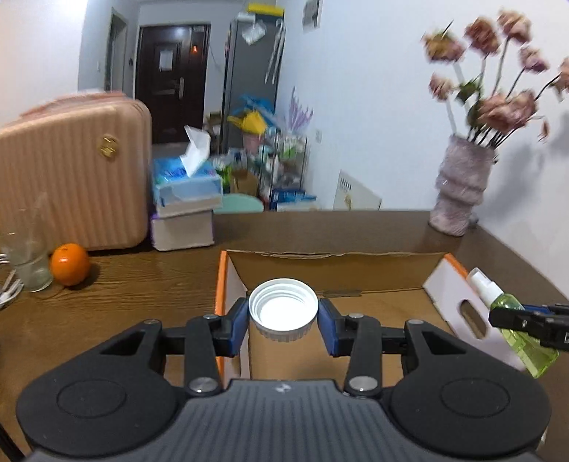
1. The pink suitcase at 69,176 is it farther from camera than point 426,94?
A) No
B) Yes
A)
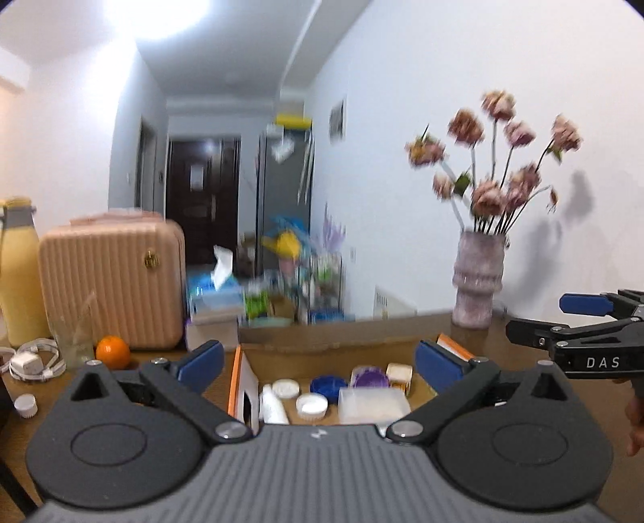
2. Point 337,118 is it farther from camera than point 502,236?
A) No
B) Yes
B)
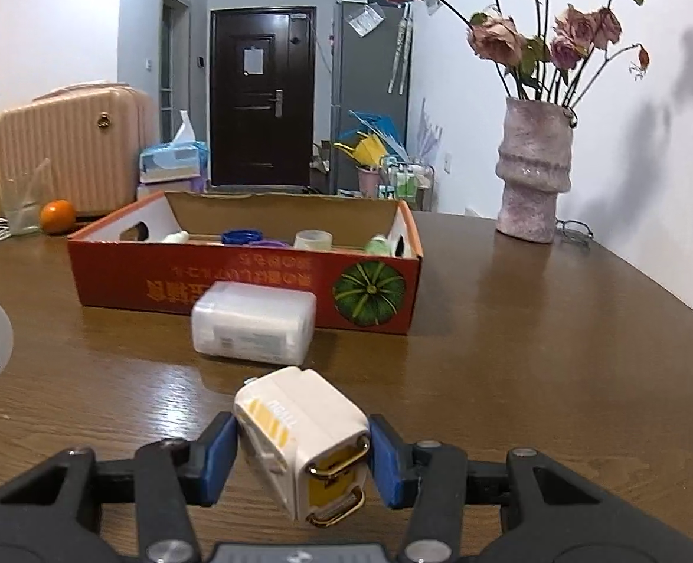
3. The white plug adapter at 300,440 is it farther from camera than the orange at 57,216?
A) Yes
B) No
B)
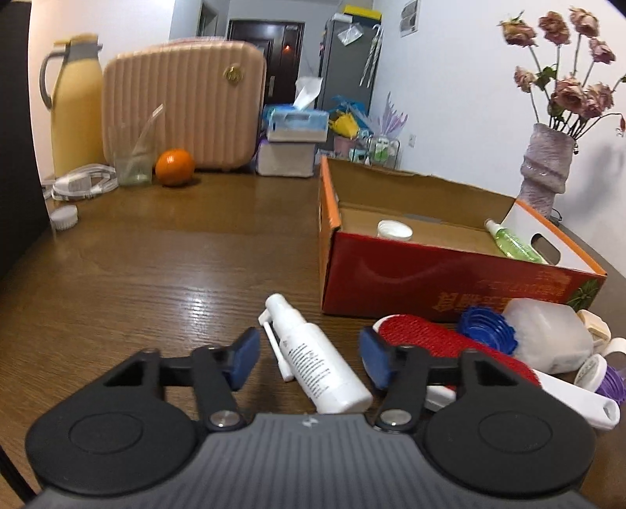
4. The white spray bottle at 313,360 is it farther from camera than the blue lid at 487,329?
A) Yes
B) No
B)
